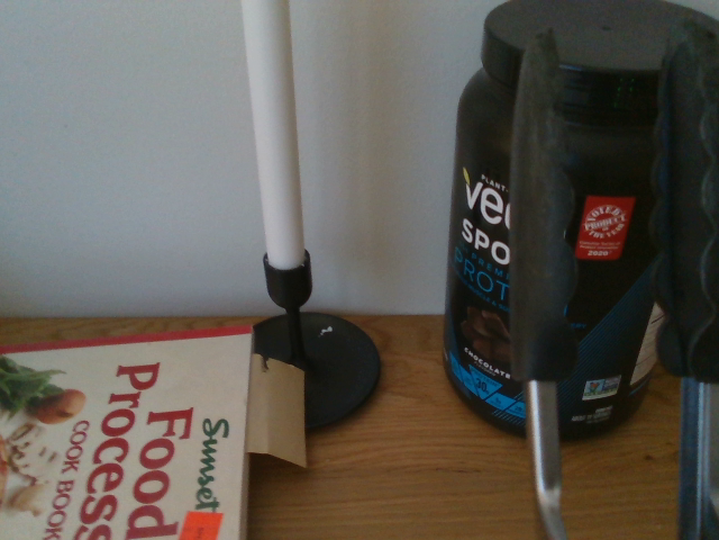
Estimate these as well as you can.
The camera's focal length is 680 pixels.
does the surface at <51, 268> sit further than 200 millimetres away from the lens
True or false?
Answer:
true
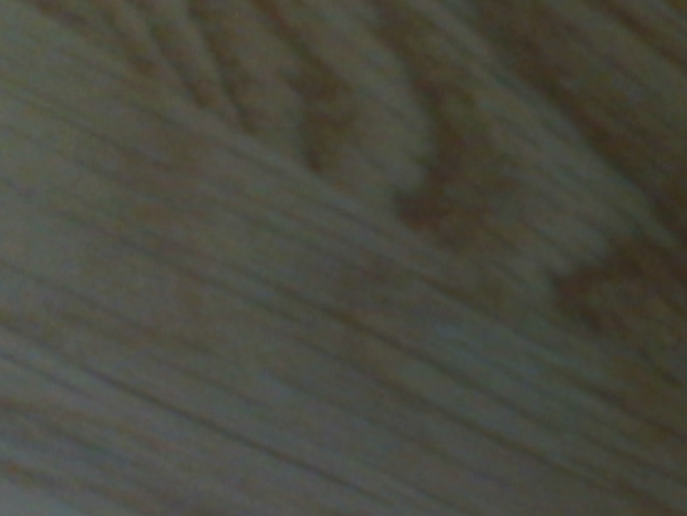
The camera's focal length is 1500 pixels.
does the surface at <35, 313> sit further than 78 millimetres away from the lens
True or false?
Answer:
true
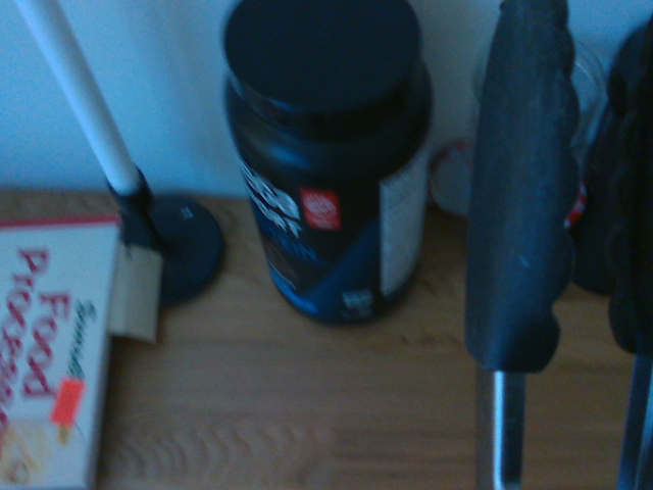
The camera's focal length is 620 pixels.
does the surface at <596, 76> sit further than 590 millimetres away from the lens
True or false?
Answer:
false
